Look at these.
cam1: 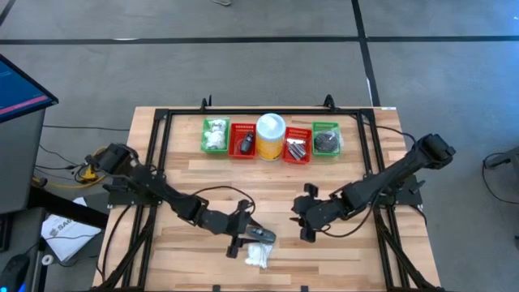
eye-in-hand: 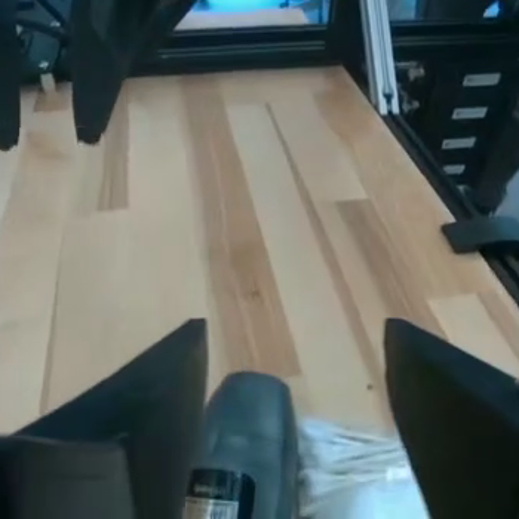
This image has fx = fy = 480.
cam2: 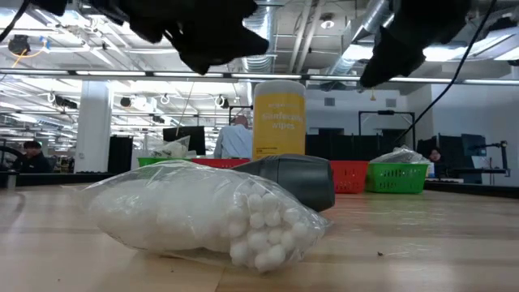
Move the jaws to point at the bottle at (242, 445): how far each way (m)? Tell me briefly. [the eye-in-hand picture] Correction is 0.017 metres to the left and 0.074 metres down.
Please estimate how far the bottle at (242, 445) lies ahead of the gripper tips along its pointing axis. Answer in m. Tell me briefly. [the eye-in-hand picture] That'd be 0.050 metres.
